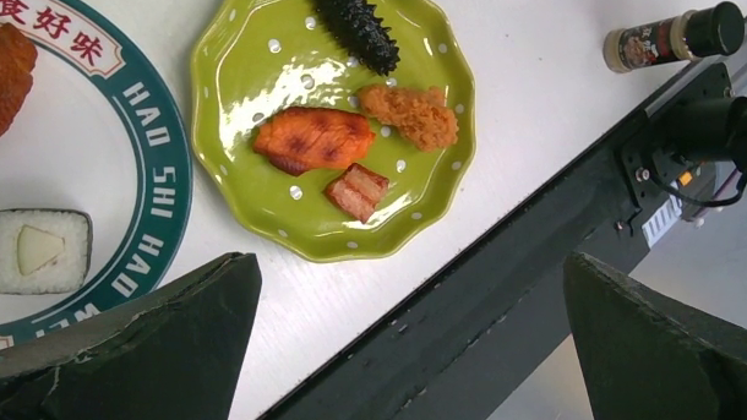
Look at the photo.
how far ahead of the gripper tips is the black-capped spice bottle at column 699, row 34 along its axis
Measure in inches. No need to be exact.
11 in in the pointing direction.
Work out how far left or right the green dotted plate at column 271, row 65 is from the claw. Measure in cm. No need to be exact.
Close to 9 cm to the left.
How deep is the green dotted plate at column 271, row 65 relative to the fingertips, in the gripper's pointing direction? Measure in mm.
Close to 190 mm.
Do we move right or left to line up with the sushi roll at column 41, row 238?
That's left.
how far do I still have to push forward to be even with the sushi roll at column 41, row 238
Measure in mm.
About 66 mm, forward only.
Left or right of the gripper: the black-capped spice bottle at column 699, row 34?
Right, I think.
